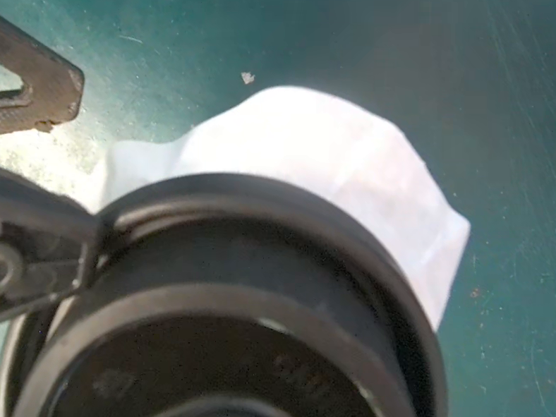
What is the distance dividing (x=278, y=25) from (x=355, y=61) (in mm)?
43

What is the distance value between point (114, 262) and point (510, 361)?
0.279 metres

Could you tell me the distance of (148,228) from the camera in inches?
3.22

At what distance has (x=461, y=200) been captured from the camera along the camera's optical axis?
0.905 feet

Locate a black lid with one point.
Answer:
(249, 243)

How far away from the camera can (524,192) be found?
0.917 feet

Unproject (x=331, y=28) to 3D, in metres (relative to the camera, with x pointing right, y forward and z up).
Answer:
(0.025, 0.247, 0.086)

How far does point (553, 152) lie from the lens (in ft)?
0.907

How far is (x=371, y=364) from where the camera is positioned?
7.7cm

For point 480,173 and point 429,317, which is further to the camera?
point 480,173

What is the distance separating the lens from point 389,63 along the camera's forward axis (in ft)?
0.837

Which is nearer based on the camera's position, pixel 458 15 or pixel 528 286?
pixel 458 15

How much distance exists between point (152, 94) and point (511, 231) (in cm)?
20.5

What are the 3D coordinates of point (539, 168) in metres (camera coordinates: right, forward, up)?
(0.132, 0.277, 0.021)

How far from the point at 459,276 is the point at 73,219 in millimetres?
250

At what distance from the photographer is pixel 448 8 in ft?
0.831

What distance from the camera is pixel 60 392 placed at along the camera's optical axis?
74 mm
